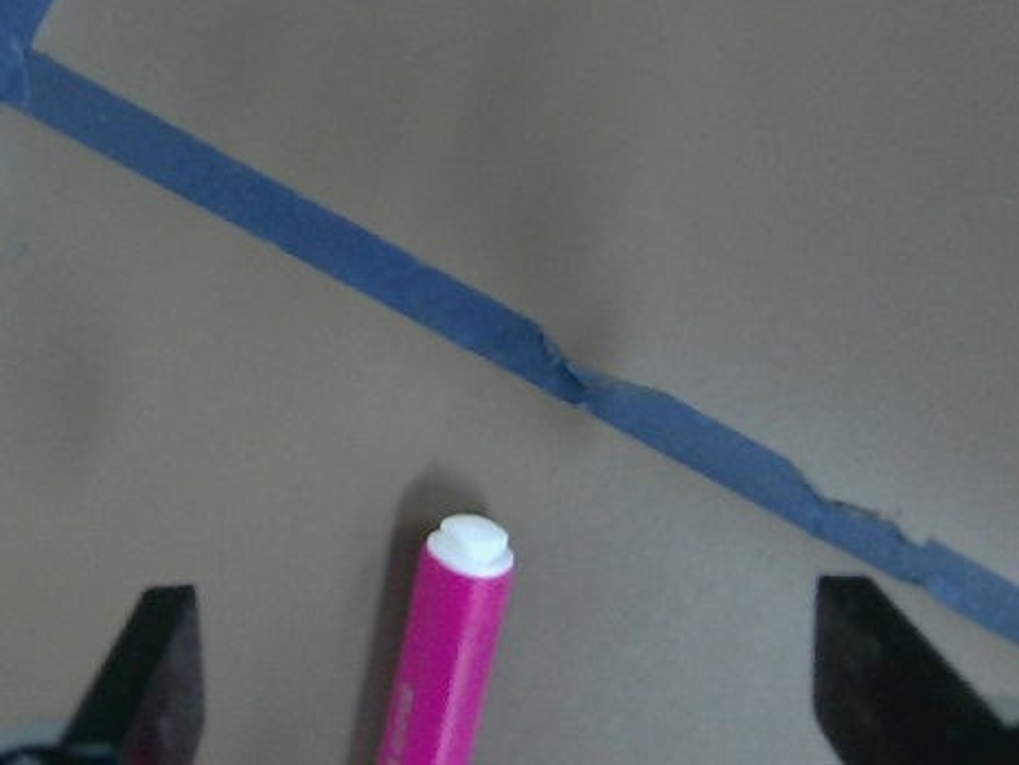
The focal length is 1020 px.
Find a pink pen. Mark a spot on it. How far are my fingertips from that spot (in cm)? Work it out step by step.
Where the fingertips would meet: pixel (500, 606), depth ≈ 16.0 cm
Pink pen: pixel (467, 557), depth ≈ 17.7 cm
Forward = object depth - fingertip depth = 17.7 - 16.0 = 1.7 cm
Right of the fingertips ≈ -0.4 cm
Down from the fingertips ≈ -0.2 cm
Total distance = √(forward² + right² + down²) = √(1.7² + (-0.4)² + (-0.2)²) = 1.8 cm
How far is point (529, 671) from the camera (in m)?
0.189
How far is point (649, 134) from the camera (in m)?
0.178
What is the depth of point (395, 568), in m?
0.184
